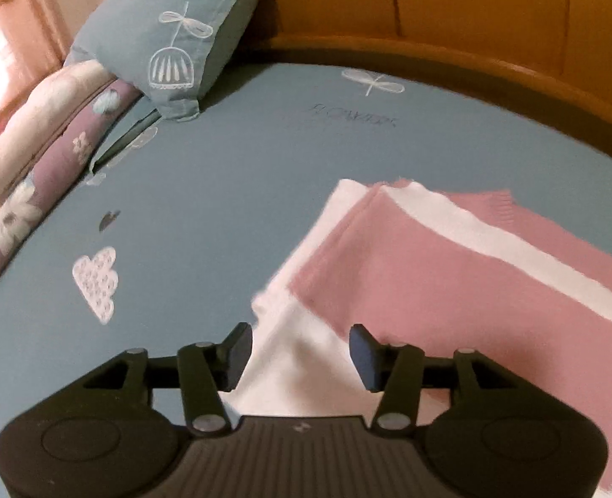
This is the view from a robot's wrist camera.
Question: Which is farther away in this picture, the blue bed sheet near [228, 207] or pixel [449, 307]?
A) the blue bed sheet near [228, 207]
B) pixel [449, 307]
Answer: A

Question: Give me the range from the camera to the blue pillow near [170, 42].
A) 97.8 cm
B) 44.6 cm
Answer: B

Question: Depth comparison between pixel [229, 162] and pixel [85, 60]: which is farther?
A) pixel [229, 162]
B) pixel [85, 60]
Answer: B

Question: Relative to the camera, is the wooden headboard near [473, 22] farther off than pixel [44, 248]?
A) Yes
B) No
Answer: B

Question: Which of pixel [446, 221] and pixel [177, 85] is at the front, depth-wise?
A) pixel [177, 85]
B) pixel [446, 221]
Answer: B

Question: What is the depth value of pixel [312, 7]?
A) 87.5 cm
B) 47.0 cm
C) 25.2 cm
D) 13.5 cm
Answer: B

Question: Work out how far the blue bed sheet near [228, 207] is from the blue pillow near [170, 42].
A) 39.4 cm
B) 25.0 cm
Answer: A

